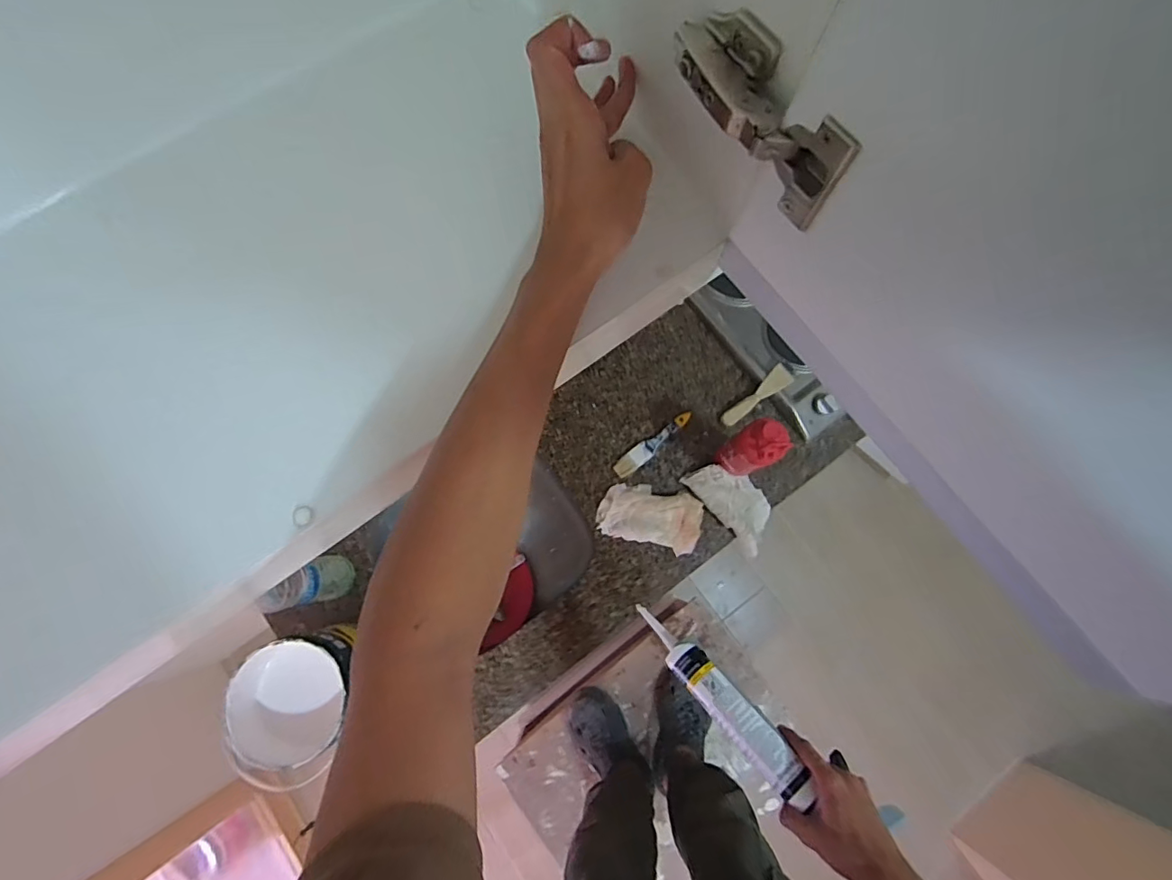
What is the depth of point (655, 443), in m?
1.03
